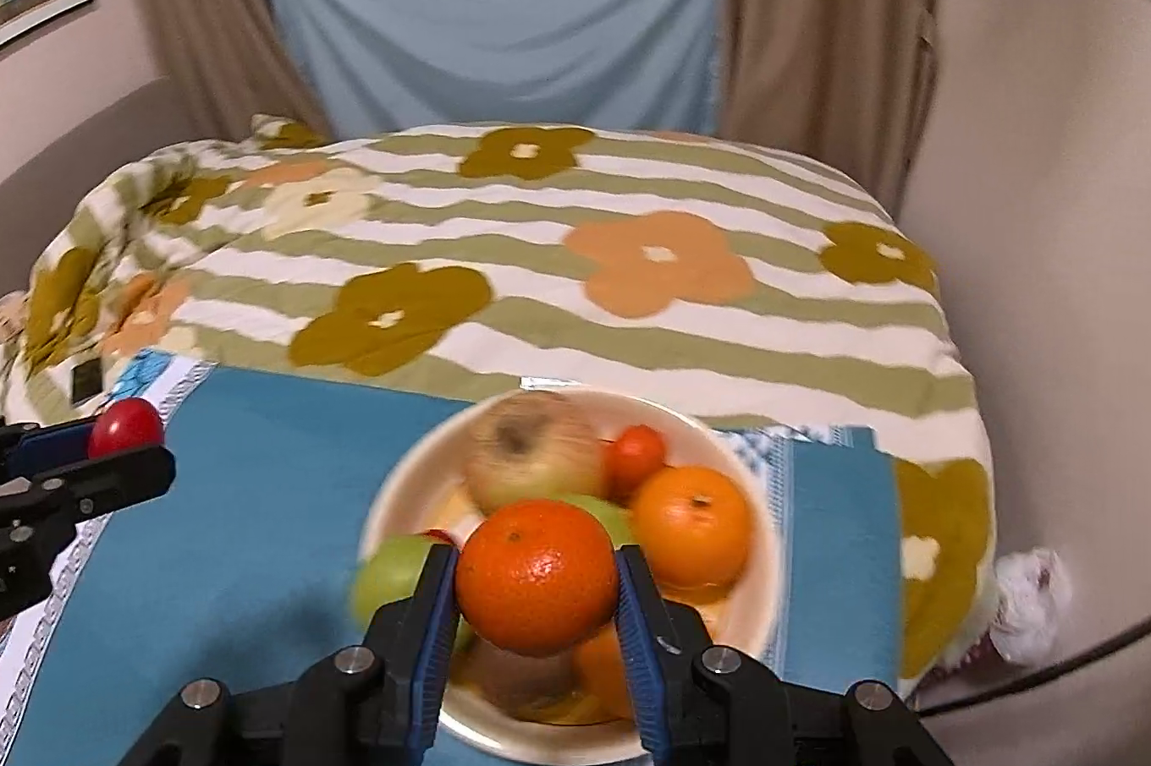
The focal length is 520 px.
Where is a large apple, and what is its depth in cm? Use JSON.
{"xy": [533, 446], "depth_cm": 23.1}
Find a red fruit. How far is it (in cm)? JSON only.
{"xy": [129, 424], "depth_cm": 13.5}
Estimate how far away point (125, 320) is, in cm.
81.5
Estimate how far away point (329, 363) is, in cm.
65.3
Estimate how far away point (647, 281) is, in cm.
69.9
